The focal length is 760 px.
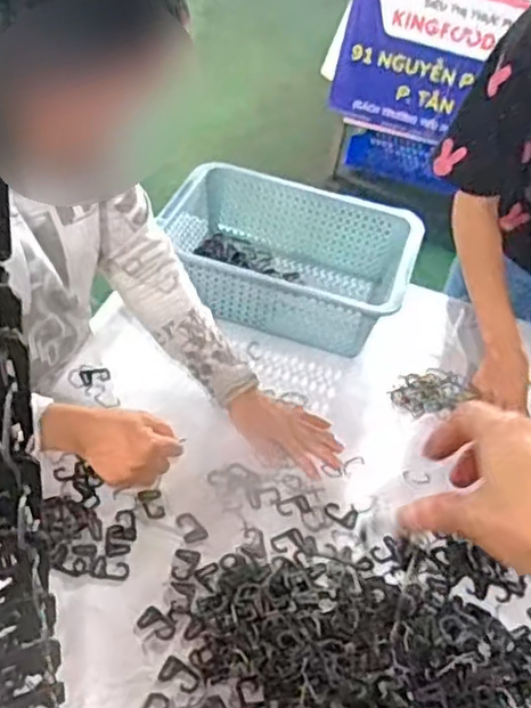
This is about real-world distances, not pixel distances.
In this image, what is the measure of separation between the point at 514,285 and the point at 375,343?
30.9 centimetres

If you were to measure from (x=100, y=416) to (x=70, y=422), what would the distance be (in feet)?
0.119

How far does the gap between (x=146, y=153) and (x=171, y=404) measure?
0.354m

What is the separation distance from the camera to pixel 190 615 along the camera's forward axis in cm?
81.6

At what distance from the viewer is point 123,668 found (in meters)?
0.757

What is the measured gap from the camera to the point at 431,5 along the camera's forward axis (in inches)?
98.42

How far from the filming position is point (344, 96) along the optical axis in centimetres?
276.3

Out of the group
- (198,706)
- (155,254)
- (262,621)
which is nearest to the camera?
(198,706)

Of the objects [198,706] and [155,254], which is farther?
[155,254]

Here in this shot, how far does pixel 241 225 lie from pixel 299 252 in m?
0.113

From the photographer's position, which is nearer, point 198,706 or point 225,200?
point 198,706

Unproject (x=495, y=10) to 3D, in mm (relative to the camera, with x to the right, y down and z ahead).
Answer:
(664, -996, 2429)

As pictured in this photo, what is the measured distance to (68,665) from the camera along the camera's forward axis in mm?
754

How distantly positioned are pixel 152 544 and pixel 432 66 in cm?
211.2

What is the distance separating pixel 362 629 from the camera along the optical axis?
0.833 metres

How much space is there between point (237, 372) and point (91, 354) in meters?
0.235

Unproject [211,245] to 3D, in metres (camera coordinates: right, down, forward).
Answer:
(-0.096, -0.186, 1.351)

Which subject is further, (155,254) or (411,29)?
(411,29)

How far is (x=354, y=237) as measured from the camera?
1.337m

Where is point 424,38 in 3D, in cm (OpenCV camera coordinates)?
(48.5, -97.1, 254.4)

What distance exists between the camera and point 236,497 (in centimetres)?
95.1

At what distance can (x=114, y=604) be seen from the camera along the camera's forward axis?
812 mm

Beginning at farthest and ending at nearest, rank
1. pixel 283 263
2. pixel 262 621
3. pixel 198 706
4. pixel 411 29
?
pixel 411 29 → pixel 283 263 → pixel 262 621 → pixel 198 706
